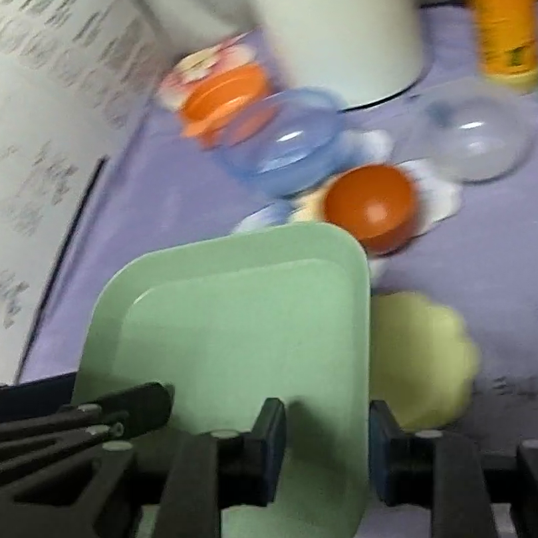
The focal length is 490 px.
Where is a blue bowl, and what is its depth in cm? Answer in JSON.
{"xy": [283, 145], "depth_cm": 43.1}
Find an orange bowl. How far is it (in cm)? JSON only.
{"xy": [372, 201], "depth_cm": 33.3}
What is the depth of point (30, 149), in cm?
42.8
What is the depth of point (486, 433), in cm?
23.8
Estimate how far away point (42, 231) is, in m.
0.440
